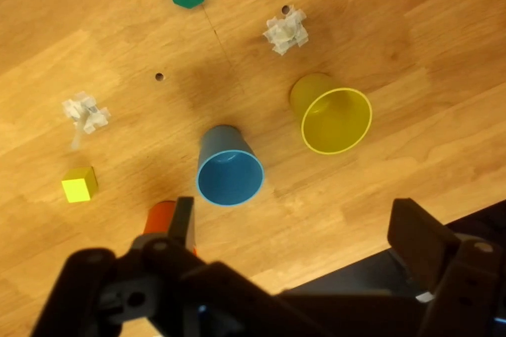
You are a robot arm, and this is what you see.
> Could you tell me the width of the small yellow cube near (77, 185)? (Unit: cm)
4.1 centimetres.
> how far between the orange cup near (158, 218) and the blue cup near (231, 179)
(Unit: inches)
4.4 inches.
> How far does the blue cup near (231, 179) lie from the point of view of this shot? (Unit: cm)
45.9 centimetres.
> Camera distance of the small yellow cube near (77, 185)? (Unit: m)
0.456 metres.
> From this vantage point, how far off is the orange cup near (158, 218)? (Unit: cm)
48.1 centimetres.
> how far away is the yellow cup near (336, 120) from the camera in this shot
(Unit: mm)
435 millimetres.
